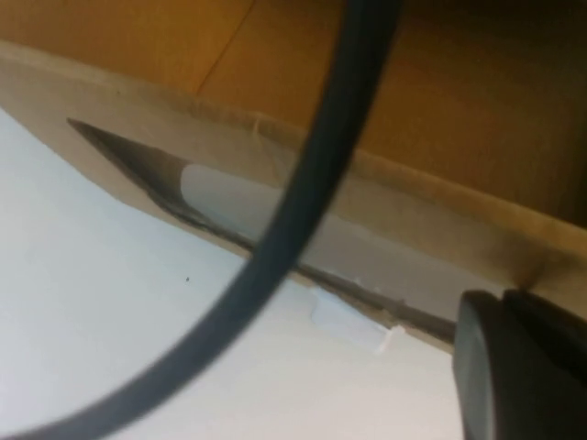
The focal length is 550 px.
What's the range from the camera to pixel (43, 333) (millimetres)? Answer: 457 mm
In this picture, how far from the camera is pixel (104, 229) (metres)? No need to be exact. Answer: 0.49 m
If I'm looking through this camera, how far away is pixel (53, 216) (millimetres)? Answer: 513 mm
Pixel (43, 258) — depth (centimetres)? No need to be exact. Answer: 49 cm
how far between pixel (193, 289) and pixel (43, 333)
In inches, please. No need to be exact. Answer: 5 in
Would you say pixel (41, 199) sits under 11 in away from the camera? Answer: no
